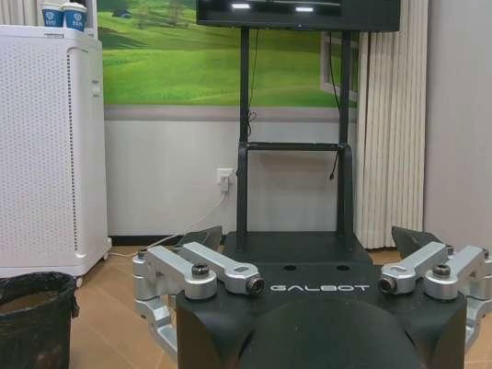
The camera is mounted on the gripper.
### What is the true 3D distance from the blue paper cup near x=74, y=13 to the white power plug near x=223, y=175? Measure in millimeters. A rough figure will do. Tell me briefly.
Looks like 1011 mm.

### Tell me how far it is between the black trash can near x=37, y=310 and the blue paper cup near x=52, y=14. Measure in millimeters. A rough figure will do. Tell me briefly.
Looks like 1185 mm.

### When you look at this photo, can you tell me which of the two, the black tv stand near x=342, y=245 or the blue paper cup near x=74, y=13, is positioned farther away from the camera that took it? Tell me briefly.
Probably the black tv stand.

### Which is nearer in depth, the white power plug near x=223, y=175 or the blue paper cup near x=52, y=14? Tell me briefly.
Looks like the blue paper cup.

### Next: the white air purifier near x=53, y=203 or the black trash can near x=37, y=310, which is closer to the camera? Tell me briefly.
Closer: the black trash can

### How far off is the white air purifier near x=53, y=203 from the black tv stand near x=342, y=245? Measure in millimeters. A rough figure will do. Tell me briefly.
Roughly 1308 mm.

